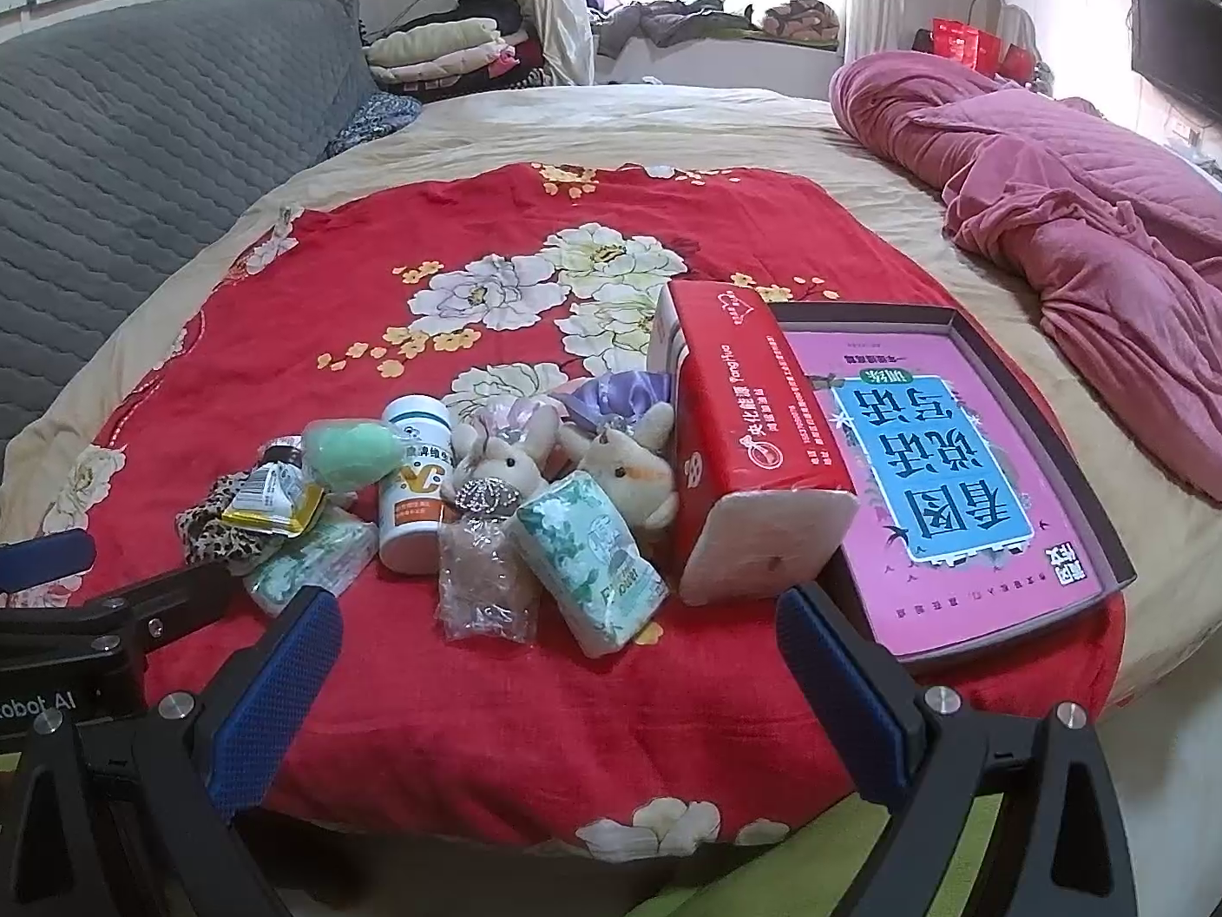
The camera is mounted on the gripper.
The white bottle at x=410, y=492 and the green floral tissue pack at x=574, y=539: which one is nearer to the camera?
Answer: The green floral tissue pack, by the look of it.
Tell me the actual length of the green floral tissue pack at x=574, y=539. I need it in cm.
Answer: That's around 7.5 cm.
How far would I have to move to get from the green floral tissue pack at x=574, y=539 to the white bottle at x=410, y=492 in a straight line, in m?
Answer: roughly 0.104 m
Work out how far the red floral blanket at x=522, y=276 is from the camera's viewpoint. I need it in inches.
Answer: Somewhere near 20.6 in.
